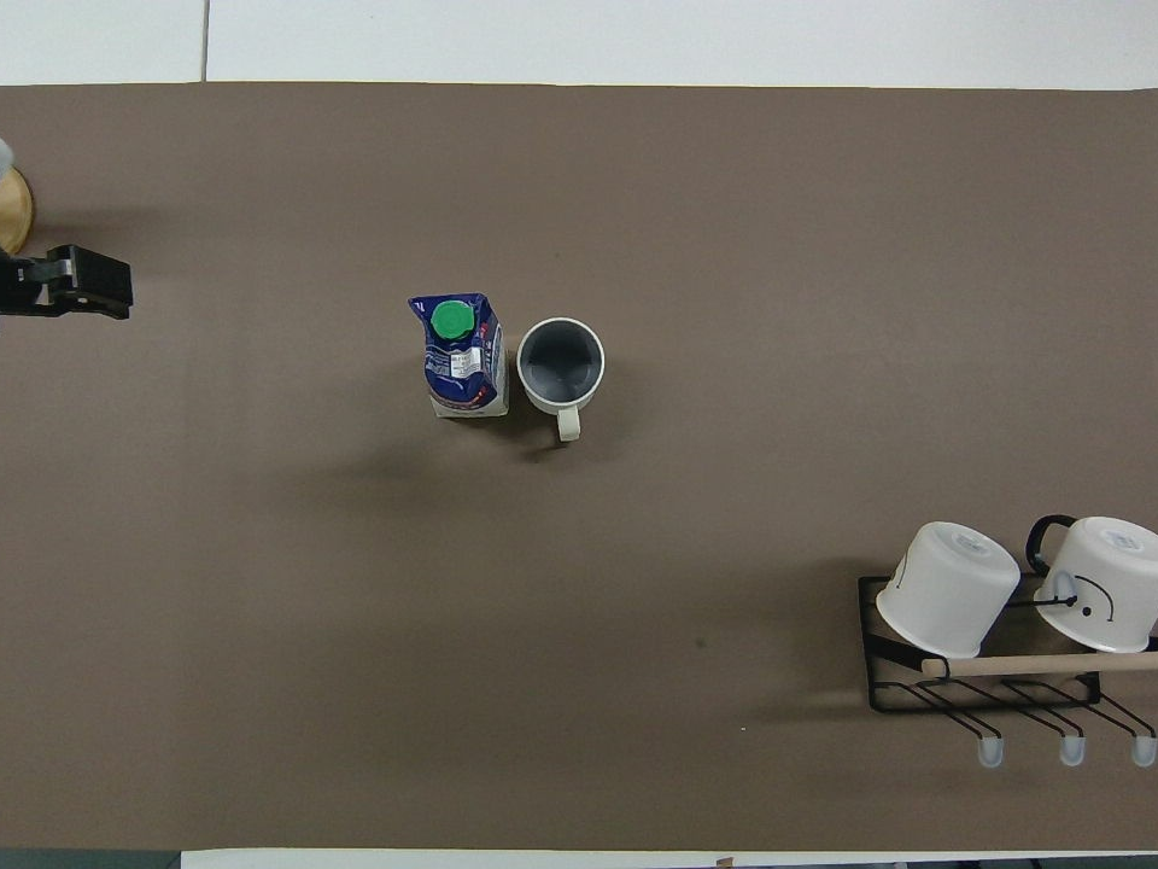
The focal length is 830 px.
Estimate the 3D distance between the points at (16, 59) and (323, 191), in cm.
37.9
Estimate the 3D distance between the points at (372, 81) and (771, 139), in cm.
43.7
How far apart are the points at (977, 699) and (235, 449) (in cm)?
79.0
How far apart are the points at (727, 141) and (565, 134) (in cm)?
17.6
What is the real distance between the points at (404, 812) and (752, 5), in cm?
93.0
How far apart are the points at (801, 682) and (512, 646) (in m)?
0.293
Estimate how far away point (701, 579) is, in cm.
84.2
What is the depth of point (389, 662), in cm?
83.5
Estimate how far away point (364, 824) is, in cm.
81.4
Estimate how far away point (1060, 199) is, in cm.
88.2
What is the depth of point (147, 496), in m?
0.845
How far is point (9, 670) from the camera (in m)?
0.829
